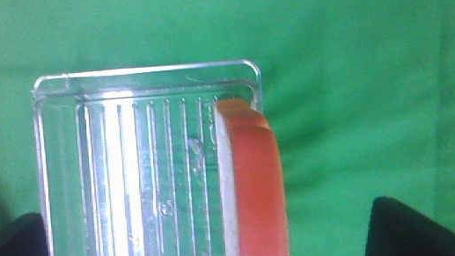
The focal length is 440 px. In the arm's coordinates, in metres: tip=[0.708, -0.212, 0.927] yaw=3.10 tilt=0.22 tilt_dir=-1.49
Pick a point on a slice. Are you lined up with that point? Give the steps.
Slice: at (256, 235)
Going straight down, the gripper lands at: (199, 128)
Offset right in the image: about 0.021 m
Offset up in the image: about -0.015 m
Image right, in the arm's axes = (cos(yaw), sin(yaw)) = (cos(3.10), sin(3.10)) = (-0.999, 0.042)
Image up, in the arm's axes = (-sin(yaw), cos(yaw)) = (-0.042, -0.999)
Move = offset right * image right + offset up * image up = 0.021 * (-0.999, 0.042) + (-0.015) * (-0.042, -0.999) = (-0.020, 0.016) m
Goal = tip + move = (0.708, -0.212) + (-0.020, 0.016) = (0.688, -0.196) m
Distance to move = sqrt((-0.020)^2 + 0.016^2) = 0.026 m
Lined up (within 0.02 m)? 0.026 >= 0.02, so no
